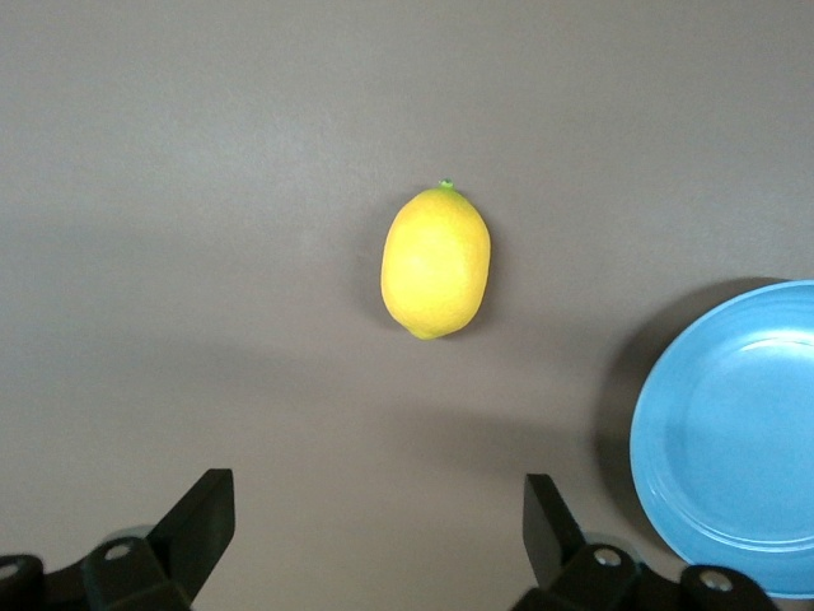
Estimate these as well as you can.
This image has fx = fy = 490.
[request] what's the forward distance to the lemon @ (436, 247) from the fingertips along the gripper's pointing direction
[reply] Around 10.7 centimetres forward.
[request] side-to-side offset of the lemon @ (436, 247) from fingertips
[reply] About 2.4 centimetres to the right, I think.
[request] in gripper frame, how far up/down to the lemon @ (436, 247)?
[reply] It's 8.7 centimetres up.
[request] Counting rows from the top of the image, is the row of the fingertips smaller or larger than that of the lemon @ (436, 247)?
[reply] The row number is larger for the fingertips.
